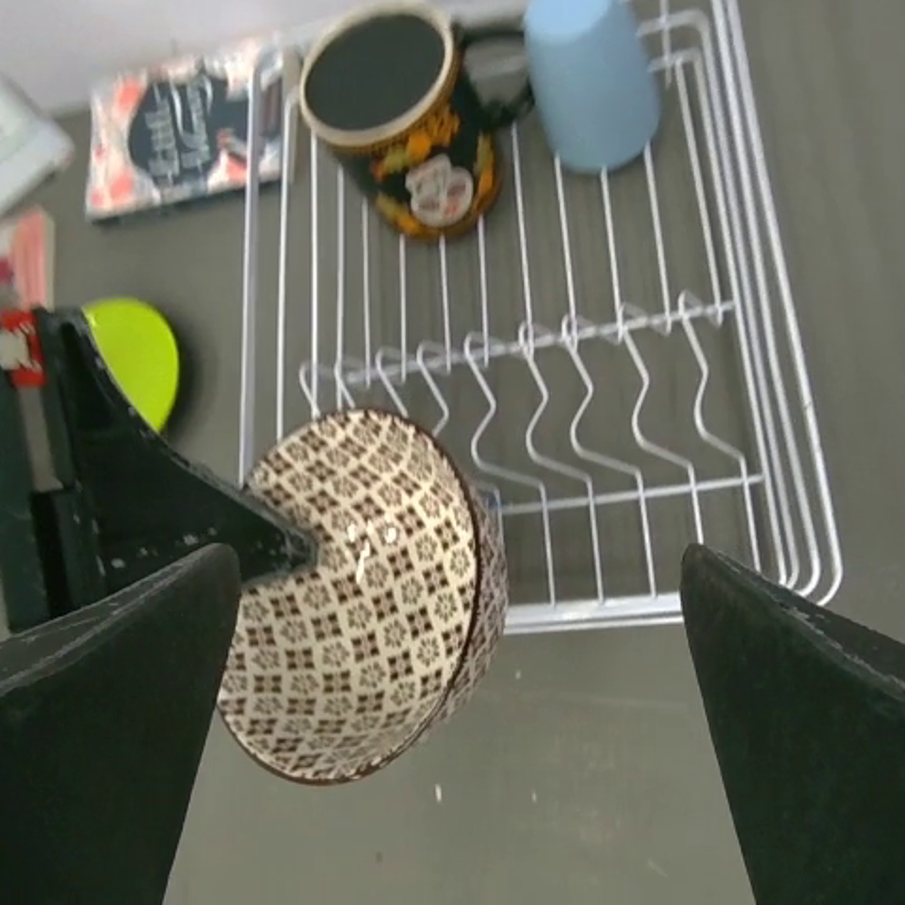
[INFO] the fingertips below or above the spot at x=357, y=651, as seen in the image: above
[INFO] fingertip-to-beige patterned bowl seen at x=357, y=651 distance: 14 centimeters
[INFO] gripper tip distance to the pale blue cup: 37 centimeters
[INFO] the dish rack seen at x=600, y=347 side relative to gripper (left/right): right
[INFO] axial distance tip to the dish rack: 29 centimeters
